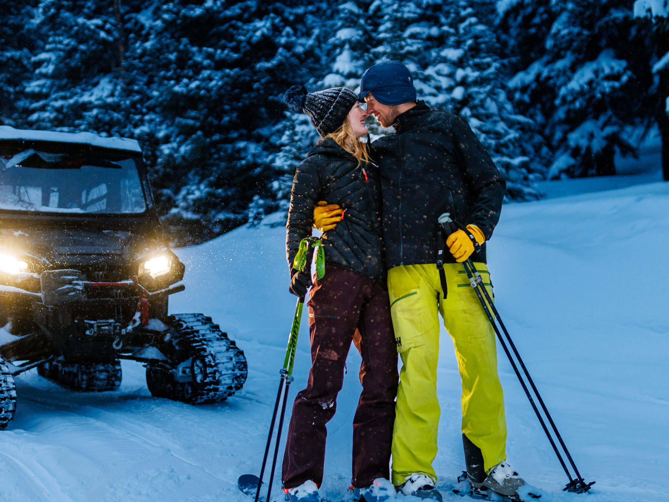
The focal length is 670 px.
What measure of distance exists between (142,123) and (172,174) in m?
1.72

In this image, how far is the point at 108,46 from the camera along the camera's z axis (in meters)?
17.2

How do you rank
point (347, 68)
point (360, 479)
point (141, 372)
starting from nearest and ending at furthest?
point (360, 479)
point (141, 372)
point (347, 68)

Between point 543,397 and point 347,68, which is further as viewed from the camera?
point 347,68

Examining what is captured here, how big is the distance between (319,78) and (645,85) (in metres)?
9.84

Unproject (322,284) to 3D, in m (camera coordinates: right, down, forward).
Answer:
(-0.06, 0.16, 3.20)

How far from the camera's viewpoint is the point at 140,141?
1657cm

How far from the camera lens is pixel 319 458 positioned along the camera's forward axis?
3108mm

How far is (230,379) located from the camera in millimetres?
5122

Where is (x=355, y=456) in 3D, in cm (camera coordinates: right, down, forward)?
(10, 98, 320)

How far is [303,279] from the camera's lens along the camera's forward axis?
306 centimetres

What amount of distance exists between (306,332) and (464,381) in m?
4.88

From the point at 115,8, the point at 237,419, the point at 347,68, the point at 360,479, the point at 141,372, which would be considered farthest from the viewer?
the point at 115,8

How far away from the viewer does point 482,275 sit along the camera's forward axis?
3322 mm

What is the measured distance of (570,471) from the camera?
3.74 meters

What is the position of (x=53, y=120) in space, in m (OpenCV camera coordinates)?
(-7.12, -3.29, 16.84)

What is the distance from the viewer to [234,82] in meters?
15.2

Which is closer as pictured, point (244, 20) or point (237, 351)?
point (237, 351)

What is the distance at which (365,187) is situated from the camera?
3.32 metres

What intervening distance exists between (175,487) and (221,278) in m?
7.14

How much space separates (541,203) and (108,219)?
8366 millimetres

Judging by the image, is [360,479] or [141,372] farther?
[141,372]

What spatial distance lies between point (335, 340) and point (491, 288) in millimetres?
818
